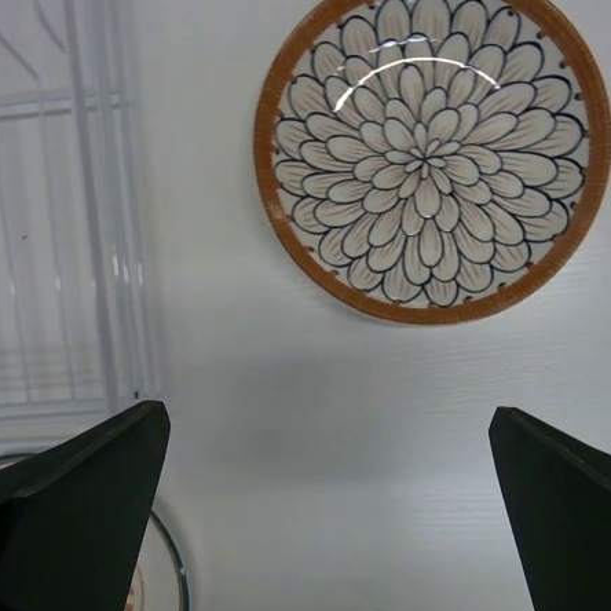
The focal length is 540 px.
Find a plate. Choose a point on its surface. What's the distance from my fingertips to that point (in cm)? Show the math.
Where the fingertips would meet: pixel (324, 415), depth ~ 14.9 cm
Plate: pixel (432, 152), depth ~ 33.8 cm
Ahead = object depth - fingertip depth = 33.8 - 14.9 = 18.9 cm
Right of the fingertips ~ 6.4 cm
Down from the fingertips ~ -13.7 cm
Straight-line distance = sqrt(ahead**2 + right**2 + down**2) = sqrt(18.9**2 + 6.4**2 + (-13.7)**2) = 24.2 cm
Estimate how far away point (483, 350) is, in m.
0.35
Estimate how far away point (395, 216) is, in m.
0.34
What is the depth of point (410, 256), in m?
0.34
